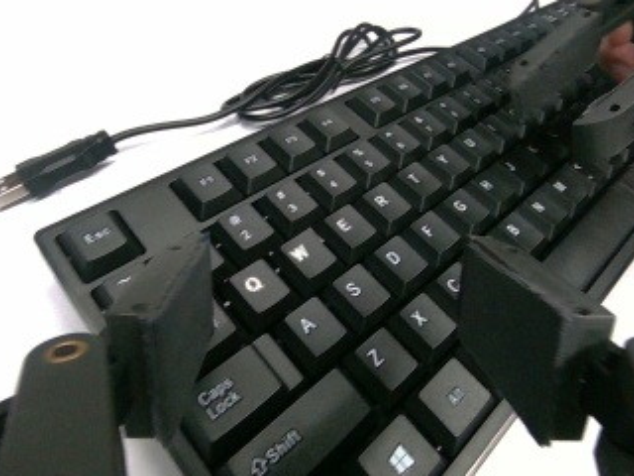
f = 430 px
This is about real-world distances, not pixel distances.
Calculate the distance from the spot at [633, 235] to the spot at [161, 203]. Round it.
18 cm

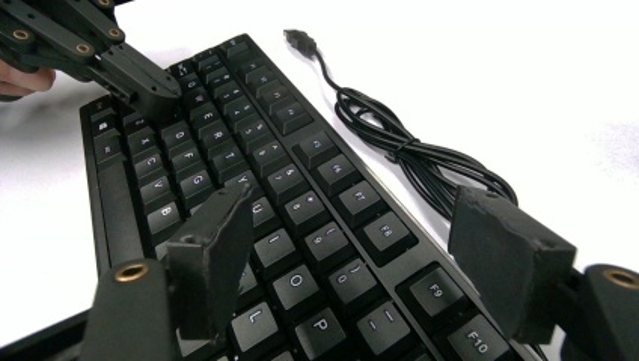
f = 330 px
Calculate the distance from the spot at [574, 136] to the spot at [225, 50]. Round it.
22 cm

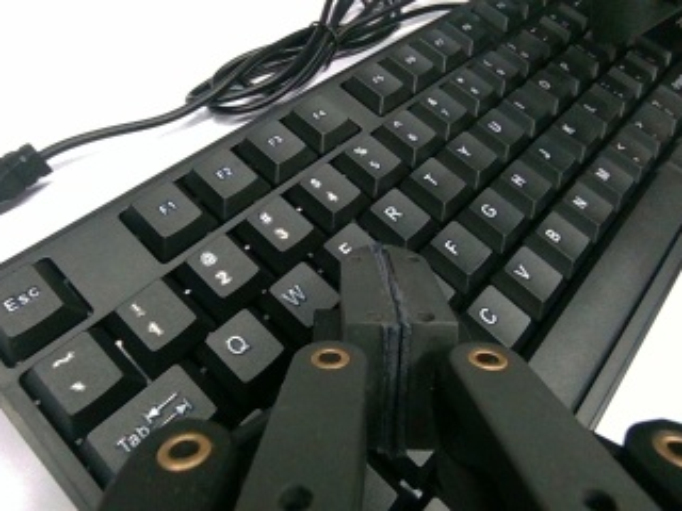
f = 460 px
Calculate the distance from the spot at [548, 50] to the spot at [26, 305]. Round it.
20 cm

